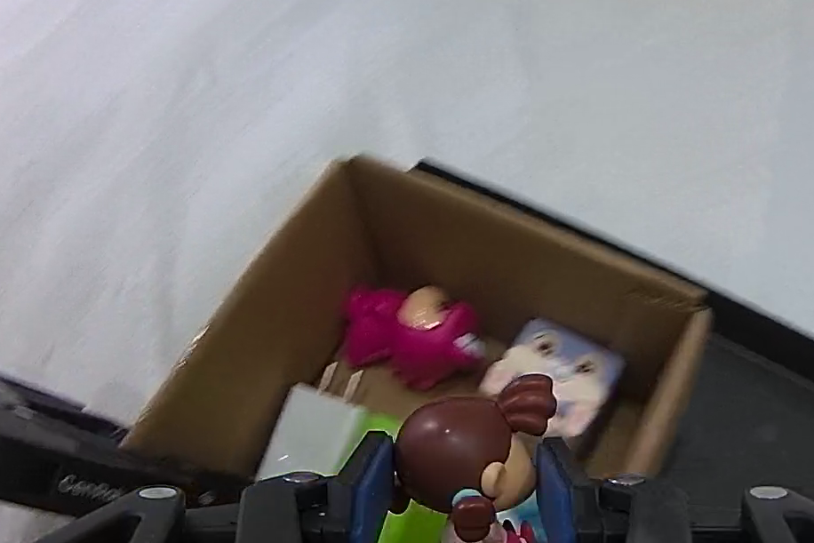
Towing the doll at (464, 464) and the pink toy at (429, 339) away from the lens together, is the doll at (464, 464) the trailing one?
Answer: yes
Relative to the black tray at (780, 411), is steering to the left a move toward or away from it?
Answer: away from
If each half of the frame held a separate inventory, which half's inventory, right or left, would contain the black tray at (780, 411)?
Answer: right
